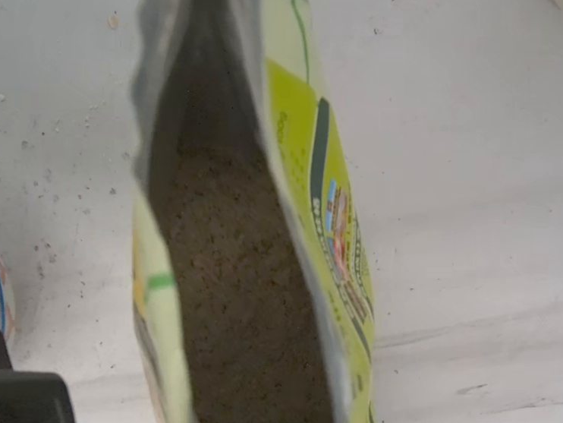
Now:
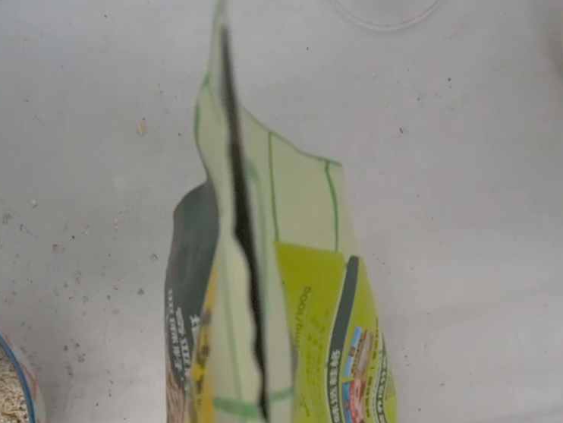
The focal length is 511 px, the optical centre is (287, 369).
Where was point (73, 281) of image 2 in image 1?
[44, 179]
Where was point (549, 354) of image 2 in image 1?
[515, 260]
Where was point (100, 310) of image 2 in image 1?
[71, 209]
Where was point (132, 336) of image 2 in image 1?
[104, 236]
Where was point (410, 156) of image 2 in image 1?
[384, 58]
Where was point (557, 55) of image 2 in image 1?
out of view
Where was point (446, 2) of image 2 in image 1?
out of view
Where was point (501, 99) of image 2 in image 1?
[475, 2]
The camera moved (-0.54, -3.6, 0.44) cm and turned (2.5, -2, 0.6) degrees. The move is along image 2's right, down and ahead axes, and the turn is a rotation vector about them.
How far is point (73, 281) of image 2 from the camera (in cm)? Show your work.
Match in image 1: (44, 179)
Lens distortion: small, but non-square pixels can throw off triangulation
Estimated depth ≈ 27.0 cm
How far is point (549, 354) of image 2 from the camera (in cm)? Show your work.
Match in image 1: (515, 260)
Lens distortion: small, but non-square pixels can throw off triangulation
Estimated depth ≈ 26.3 cm
